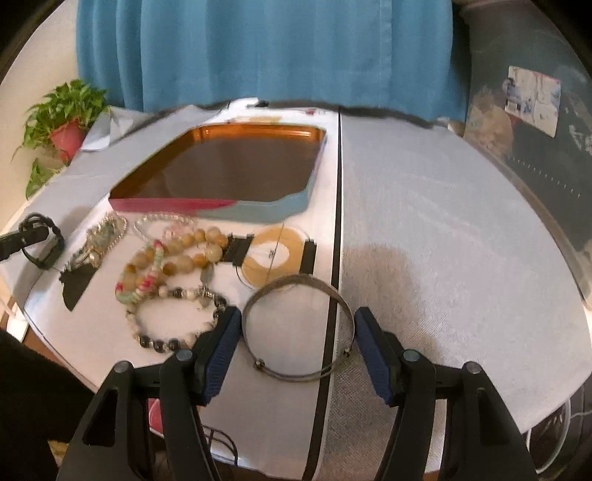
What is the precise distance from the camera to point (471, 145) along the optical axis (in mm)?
412

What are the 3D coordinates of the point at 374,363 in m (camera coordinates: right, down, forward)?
(0.031, 0.044, 0.078)

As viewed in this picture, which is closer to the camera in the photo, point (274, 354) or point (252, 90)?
point (274, 354)

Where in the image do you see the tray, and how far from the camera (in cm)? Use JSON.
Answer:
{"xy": [207, 204], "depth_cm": 17.8}

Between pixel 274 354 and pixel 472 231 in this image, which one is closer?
pixel 274 354

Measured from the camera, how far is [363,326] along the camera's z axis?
0.10m

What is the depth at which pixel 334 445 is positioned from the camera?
0.08 m

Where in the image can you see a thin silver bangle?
(296, 329)

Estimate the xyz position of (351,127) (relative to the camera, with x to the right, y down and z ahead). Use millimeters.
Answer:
(111, -247, 403)

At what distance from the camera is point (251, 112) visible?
0.50 meters

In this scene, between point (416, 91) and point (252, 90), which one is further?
point (252, 90)

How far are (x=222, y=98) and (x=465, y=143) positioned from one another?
0.67 metres

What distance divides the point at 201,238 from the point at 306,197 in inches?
3.59

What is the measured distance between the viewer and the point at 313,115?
0.47 meters

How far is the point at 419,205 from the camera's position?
20.9cm

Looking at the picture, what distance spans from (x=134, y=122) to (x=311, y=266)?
746 millimetres

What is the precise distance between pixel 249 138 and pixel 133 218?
0.24 meters

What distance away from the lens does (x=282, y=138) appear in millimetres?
346

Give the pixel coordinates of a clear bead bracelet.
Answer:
(163, 222)

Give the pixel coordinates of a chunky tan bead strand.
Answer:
(184, 259)

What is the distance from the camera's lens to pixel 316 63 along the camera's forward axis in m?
0.41
